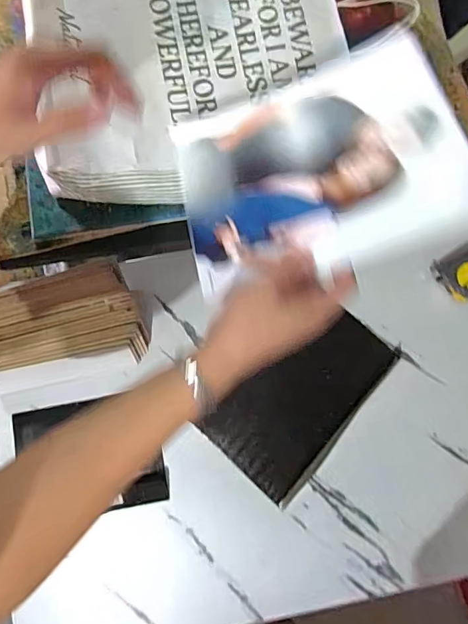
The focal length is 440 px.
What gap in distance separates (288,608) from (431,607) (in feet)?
3.31

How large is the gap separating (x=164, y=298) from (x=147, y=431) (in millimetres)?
317

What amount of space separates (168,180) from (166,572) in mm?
506

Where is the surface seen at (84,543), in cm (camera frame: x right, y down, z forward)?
(-20.2, 29.6, 62.5)

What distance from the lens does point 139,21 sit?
483mm

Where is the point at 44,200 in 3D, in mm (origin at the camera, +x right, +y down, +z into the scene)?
(-231, -136, 497)

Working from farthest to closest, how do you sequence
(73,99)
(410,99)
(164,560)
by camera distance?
1. (164,560)
2. (410,99)
3. (73,99)

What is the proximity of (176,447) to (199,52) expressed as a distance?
1.735 ft

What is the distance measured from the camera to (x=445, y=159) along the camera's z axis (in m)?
0.36

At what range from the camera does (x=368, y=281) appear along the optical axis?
67.3cm

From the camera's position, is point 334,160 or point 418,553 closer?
point 334,160

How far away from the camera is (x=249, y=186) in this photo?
432 millimetres

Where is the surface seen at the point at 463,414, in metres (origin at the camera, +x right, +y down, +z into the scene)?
(0.312, 0.131, 0.674)

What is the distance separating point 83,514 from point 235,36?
0.54 meters

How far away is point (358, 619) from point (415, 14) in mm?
1550

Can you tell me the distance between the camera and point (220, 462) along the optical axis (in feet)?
2.11

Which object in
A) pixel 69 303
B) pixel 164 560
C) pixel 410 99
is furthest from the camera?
pixel 164 560

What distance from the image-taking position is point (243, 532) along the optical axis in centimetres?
64.7

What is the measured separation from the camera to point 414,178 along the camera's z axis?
0.37 meters

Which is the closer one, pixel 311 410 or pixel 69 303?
pixel 69 303

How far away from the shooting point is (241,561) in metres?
0.65

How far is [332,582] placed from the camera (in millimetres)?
656

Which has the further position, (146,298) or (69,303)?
(146,298)
